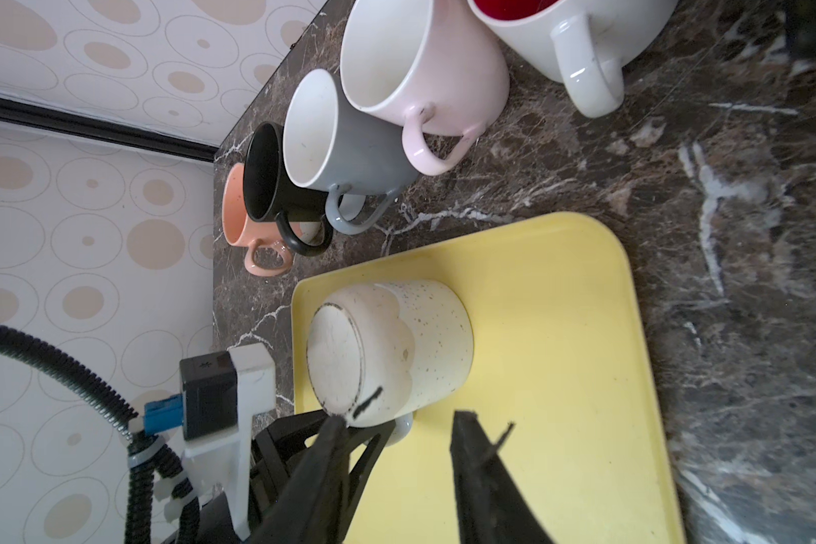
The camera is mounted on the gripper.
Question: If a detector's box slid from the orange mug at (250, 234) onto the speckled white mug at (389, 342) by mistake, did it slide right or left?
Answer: right

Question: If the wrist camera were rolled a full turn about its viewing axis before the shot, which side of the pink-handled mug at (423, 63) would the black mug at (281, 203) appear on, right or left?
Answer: left

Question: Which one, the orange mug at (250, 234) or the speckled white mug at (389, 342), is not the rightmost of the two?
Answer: the orange mug

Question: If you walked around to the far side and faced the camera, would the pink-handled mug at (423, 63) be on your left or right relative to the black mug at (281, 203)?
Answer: left

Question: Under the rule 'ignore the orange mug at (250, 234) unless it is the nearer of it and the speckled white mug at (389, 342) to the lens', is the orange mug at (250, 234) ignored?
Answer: yes

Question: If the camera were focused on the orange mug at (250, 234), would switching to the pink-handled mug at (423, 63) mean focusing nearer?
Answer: yes

